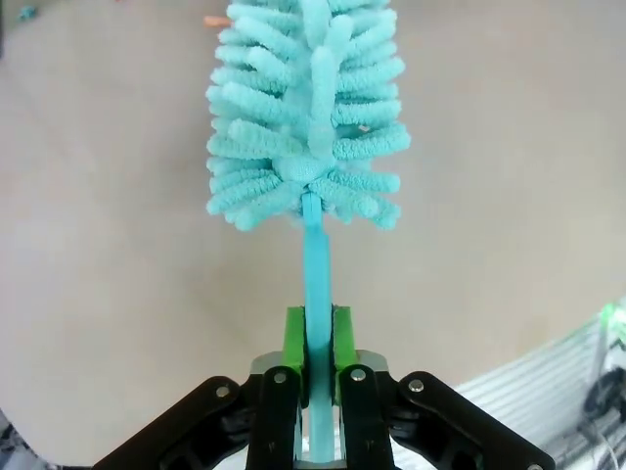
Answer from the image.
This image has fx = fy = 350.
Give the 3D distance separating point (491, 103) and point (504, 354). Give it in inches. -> 9.7 in
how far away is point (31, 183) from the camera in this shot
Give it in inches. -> 8.6 in
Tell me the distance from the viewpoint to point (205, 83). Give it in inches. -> 8.7 in
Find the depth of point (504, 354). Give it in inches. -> 12.6 in
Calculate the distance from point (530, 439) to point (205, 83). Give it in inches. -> 33.8 in
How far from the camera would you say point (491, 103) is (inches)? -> 9.9 in
